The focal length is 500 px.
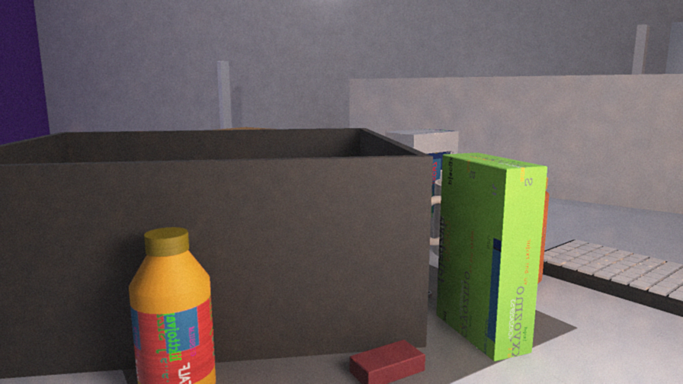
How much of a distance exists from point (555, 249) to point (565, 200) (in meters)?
0.409

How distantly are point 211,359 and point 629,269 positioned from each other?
0.483m

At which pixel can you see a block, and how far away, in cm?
(387,363), 38.5 cm

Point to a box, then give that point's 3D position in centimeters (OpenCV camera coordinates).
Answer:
[490, 251], at (12.3, 4.9, 40.9)

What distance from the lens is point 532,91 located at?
102.4cm

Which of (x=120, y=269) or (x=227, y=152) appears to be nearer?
(x=120, y=269)

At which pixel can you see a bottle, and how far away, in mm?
(171,313), 343 mm

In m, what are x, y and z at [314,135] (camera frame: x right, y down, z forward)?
(-0.037, -0.078, 0.679)

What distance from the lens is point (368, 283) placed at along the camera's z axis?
42.0 cm

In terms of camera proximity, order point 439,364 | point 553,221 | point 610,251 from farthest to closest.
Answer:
point 553,221 > point 610,251 > point 439,364

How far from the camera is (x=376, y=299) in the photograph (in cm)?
42.4

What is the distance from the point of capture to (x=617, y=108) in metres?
0.936

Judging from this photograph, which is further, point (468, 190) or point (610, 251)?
point (610, 251)

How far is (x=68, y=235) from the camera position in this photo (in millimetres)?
378

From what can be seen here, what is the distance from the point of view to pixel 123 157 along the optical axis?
0.650 metres

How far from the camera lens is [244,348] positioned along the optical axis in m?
0.416

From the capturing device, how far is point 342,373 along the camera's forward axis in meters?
0.399

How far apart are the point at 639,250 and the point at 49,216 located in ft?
2.370

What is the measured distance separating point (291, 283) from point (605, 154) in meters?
0.795

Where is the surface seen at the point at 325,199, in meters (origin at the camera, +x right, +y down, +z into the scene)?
(-0.013, 0.006, 0.400)
